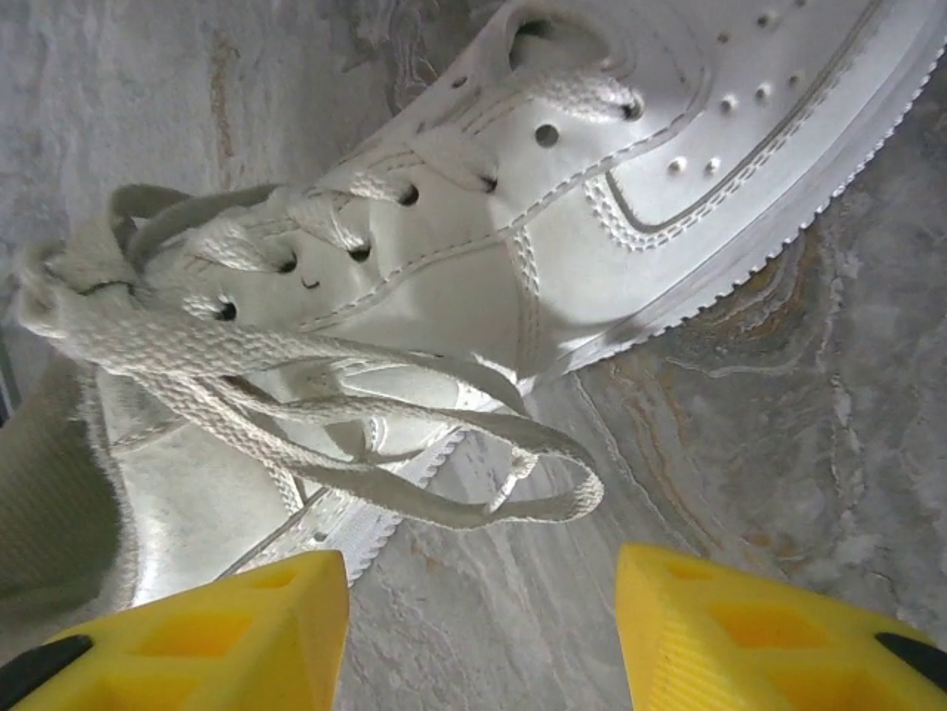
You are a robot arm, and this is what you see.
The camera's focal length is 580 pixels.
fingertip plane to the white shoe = 1.4 inches.
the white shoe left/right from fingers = Right 0.9 inches.
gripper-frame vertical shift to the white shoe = Up 2.4 inches.
